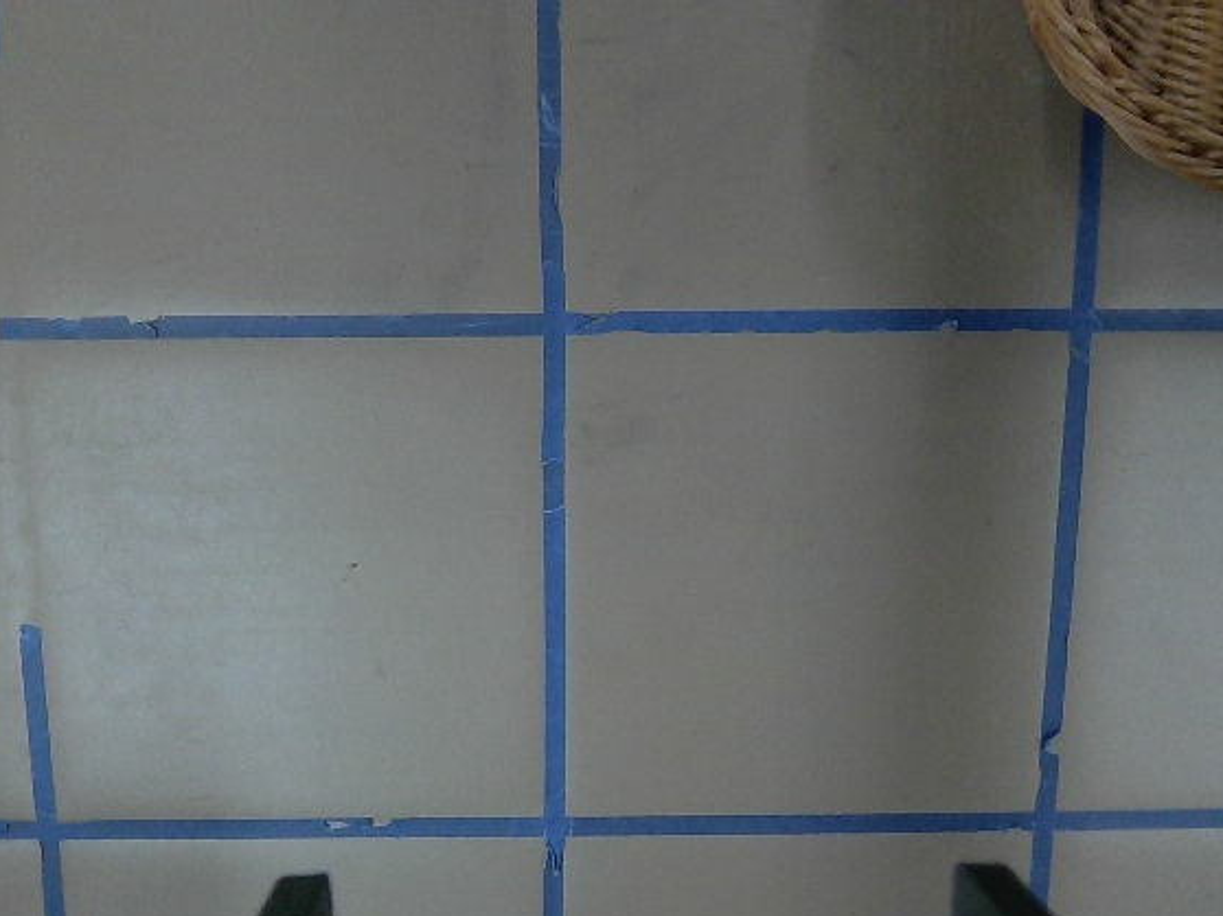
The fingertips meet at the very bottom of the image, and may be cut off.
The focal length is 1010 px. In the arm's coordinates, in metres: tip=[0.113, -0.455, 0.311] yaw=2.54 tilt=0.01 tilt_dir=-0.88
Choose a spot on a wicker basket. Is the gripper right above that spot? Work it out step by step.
Wicker basket: at (1167, 66)
Where the gripper would land: (593, 589)
Gap right in the picture ≈ 0.248 m
Gap up in the picture ≈ 0.225 m
Picture right, in the arm's axes = (cos(yaw), sin(yaw)) = (cos(2.54), sin(2.54)) = (-0.824, 0.566)
Picture up, in the arm's axes = (-sin(yaw), cos(yaw)) = (-0.566, -0.824)
Move = gap right × picture right + gap up × picture up = 0.248 × (-0.824, 0.566) + 0.225 × (-0.566, -0.824) = (-0.332, -0.045) m
New position = tip + move = (0.113, -0.455) + (-0.332, -0.045) = (-0.219, -0.500) m
Distance to move = √((-0.332)² + (-0.045)²) = 0.335 m
Lined up (within 0.02 m)? 0.335 ≥ 0.02, so no
